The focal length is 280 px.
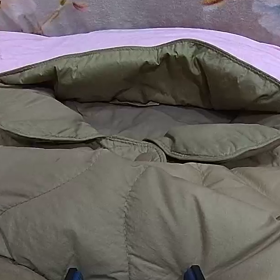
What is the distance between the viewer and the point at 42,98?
8.99 inches

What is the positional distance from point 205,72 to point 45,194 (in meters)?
0.16

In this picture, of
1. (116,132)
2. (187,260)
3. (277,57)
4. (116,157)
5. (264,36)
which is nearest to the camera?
(187,260)

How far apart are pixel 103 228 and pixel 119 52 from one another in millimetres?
167

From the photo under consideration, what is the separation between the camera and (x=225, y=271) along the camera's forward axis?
10.6 centimetres

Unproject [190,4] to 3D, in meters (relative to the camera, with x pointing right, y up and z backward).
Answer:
(0.091, 0.253, -0.471)

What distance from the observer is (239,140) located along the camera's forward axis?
0.570 feet

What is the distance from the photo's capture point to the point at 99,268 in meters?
0.11

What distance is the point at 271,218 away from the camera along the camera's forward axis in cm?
11.7

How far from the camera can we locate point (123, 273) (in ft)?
0.36

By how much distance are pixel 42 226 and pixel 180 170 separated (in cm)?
7.7

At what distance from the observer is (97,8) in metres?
0.50

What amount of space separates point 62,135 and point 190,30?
1.203 feet

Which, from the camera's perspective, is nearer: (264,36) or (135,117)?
(135,117)

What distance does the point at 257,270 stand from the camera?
0.10 meters

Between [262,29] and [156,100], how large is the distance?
1.134ft

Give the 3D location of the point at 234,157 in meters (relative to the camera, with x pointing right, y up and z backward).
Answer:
(0.058, -0.009, -0.167)

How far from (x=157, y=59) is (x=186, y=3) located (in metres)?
0.31

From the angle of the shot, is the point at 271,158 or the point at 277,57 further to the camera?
the point at 277,57

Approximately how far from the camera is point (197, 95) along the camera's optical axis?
9.84 inches

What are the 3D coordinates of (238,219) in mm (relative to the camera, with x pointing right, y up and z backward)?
(44, -34, -116)

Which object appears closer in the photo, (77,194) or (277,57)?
(77,194)

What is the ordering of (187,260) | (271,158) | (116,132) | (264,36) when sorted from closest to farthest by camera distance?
(187,260)
(271,158)
(116,132)
(264,36)
